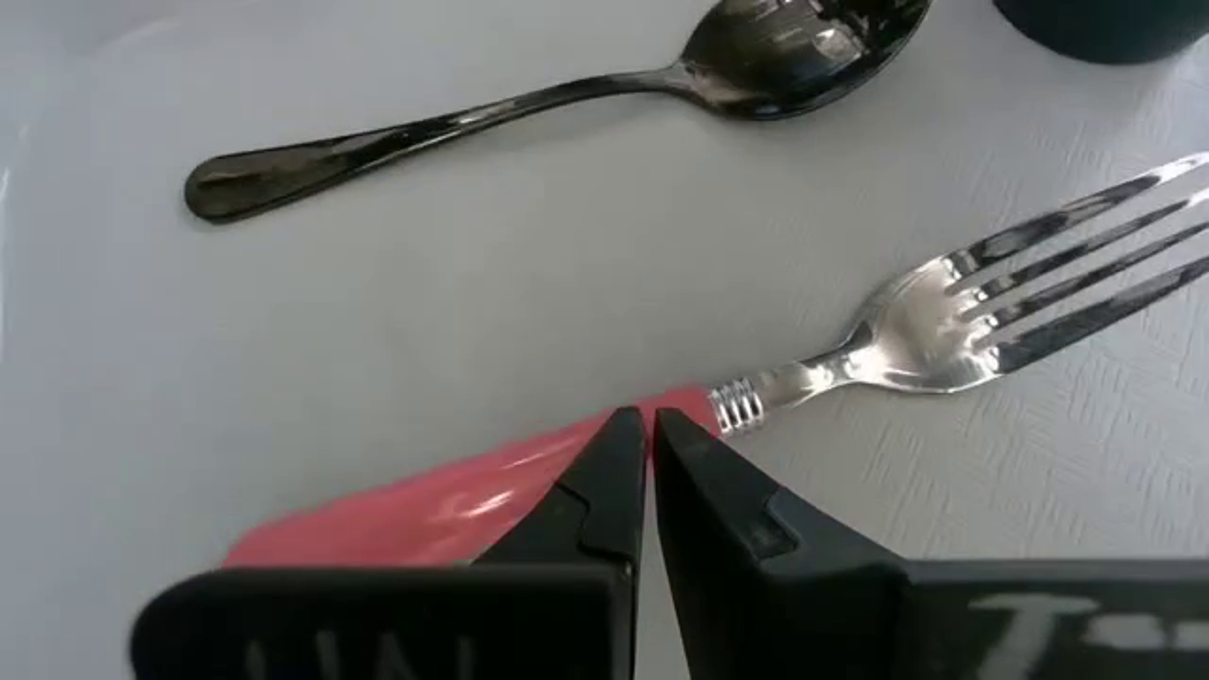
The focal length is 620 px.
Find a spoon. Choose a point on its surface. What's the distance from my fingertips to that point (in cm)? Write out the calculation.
Where the fingertips would meet: at (660, 441), depth ≈ 10.9 cm
Spoon: at (779, 55), depth ≈ 15.4 cm
Forward = object depth − fingertip depth = 15.4 − 10.9 = 4.5 cm
Right of the fingertips ≈ 3.4 cm
Down from the fingertips ≈ -8.9 cm
Total distance = √(forward² + right² + down²) = √(4.5² + 3.4² + (-8.9)²) = 10.5 cm
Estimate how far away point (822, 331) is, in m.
0.14
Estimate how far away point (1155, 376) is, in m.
0.13
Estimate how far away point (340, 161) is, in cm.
15.6
